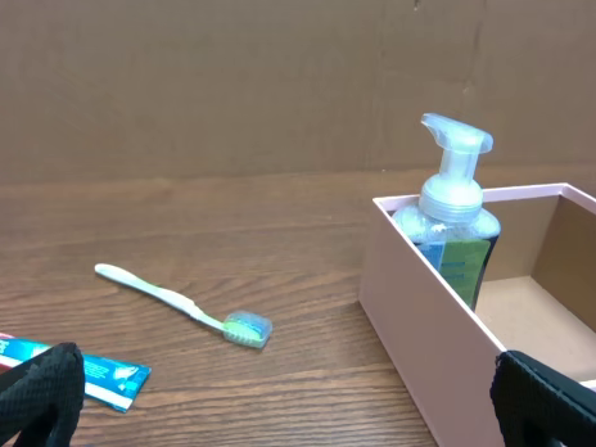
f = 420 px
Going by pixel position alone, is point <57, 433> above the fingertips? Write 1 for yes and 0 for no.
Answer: 0
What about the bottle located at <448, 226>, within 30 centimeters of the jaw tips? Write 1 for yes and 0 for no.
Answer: 1
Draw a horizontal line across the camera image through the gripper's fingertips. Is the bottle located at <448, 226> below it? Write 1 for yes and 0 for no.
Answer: 0
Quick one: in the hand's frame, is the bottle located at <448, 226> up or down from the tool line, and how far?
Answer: down: 6.4 centimeters
